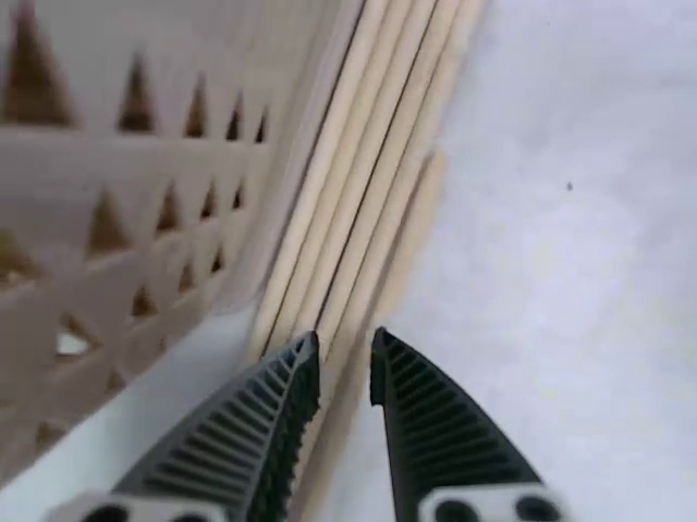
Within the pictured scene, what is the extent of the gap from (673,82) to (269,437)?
12.7cm

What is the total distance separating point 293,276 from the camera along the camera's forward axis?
142 mm

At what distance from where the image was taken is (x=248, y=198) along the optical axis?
120 millimetres

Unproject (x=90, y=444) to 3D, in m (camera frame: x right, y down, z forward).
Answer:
(-0.081, 0.062, 0.164)

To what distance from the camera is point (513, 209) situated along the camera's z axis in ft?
0.44

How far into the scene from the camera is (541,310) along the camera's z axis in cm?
13.8

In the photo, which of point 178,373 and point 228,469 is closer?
point 228,469

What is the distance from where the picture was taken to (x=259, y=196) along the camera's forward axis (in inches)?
5.02

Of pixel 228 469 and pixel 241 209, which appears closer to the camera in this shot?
pixel 228 469

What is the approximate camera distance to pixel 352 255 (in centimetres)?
13.9

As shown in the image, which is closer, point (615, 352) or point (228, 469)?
point (228, 469)

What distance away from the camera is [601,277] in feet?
0.44

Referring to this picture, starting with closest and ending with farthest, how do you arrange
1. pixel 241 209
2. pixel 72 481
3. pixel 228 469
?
pixel 228 469 → pixel 241 209 → pixel 72 481

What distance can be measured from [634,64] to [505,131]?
0.111ft

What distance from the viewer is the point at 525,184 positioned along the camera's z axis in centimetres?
13.2

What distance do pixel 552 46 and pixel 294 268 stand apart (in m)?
0.09

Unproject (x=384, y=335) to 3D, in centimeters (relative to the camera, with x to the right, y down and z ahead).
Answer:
(1.2, 2.0, 12.4)

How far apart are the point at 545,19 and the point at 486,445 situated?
0.333 feet

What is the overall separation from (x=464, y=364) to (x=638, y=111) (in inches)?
3.18

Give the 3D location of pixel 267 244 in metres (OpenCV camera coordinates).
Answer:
(-0.020, -0.003, 0.142)

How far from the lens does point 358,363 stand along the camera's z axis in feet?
0.48

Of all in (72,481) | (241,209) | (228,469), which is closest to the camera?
(228,469)

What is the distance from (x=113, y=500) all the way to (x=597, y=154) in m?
0.13
